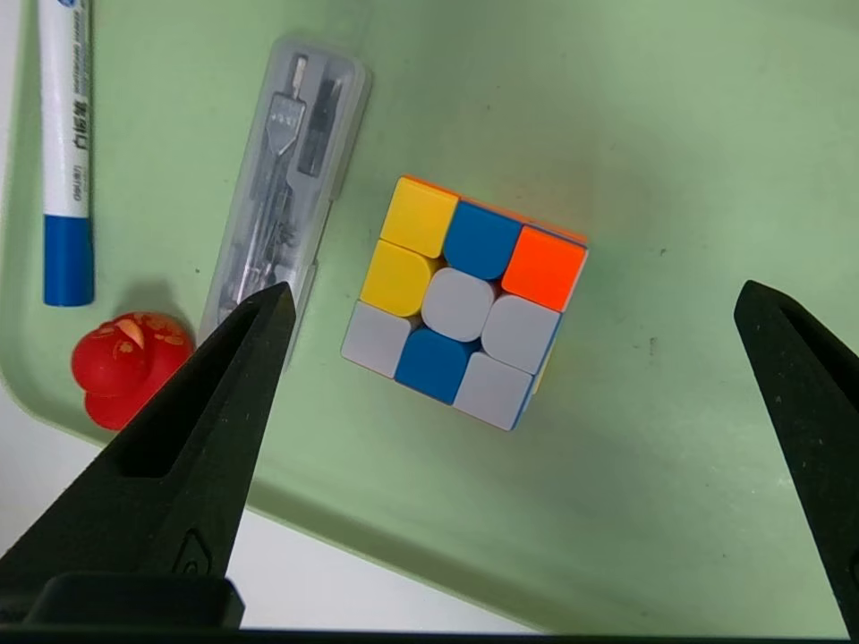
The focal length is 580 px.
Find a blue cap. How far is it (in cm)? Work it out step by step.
Location: (66, 229)
Endpoints: (68, 216), (68, 306)
Size in pixels = 306 - 216 = 90 px
True size ≈ 3.7 cm
Depth = focal length * true size / size in pixels = 580 * 3.7 / 90 = 23.8 cm
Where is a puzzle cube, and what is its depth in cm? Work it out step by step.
Location: (476, 266)
Endpoints: (367, 271), (554, 336)
Size in pixels = sqrt((554 - 367)^2 + (336 - 271)^2) = 198 px
True size ≈ 5.8 cm
Depth = focal length * true size / size in pixels = 580 * 5.8 / 198 = 17.0 cm
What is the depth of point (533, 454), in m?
0.221
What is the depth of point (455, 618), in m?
0.241
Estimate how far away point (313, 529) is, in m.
0.241
